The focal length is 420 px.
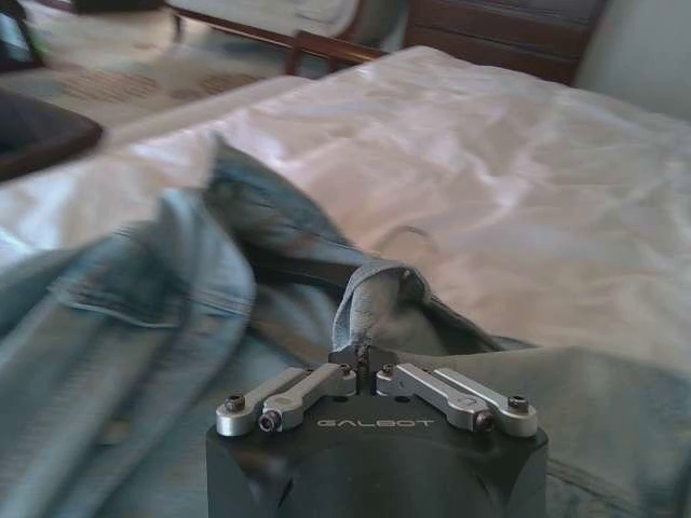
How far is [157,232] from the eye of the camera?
39.3cm

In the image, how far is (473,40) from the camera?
8.695ft

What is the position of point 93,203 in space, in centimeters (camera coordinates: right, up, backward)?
(-30.4, 7.2, -51.8)

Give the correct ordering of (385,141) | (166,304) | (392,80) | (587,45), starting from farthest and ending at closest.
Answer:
(587,45)
(392,80)
(385,141)
(166,304)

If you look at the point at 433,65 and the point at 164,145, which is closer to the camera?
the point at 164,145

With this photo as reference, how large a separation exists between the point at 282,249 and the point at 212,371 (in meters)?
0.152

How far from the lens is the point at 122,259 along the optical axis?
0.361m

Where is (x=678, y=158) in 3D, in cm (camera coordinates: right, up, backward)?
(76.9, 23.5, -95.1)

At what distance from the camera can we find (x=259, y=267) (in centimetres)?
45.2

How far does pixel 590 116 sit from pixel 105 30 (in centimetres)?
387.2

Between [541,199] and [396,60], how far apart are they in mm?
794

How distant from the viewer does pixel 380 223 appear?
1.901ft

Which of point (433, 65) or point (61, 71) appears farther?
point (61, 71)

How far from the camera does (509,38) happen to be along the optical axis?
100.24 inches

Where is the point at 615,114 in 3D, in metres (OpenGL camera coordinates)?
(0.751, 0.400, -1.139)

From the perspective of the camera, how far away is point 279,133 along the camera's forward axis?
75.0cm

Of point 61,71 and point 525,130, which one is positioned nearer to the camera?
point 525,130

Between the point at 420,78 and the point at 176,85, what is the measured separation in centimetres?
212.3

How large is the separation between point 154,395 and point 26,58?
3270mm

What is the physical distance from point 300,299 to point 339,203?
20.6 centimetres

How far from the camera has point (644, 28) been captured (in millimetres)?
2456

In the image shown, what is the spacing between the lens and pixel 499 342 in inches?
17.19

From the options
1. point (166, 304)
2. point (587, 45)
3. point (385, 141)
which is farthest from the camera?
point (587, 45)
